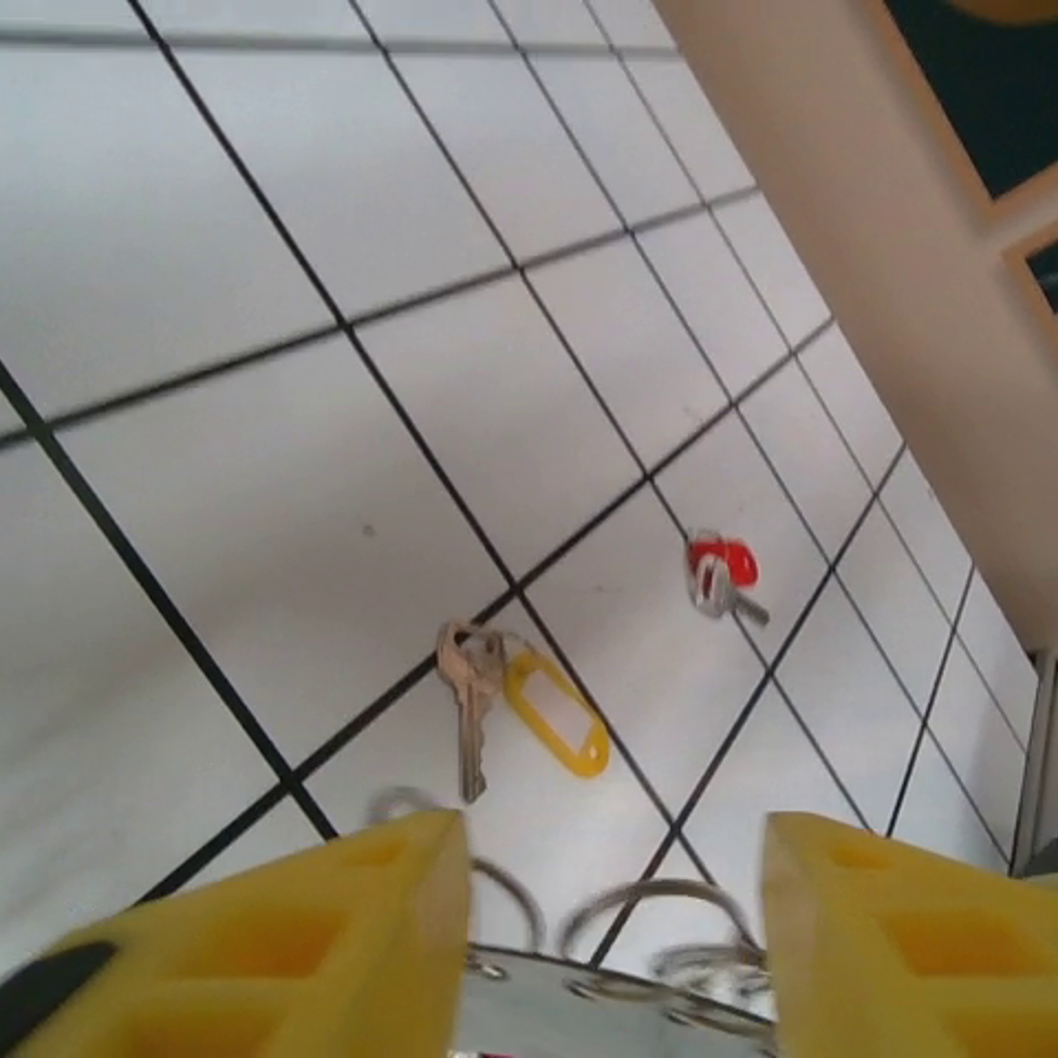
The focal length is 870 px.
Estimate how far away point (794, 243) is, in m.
0.641
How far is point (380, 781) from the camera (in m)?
0.227
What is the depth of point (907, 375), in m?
0.642
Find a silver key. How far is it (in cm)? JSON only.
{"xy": [468, 651], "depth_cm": 26.2}
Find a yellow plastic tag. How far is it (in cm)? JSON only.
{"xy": [587, 761], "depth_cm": 28.0}
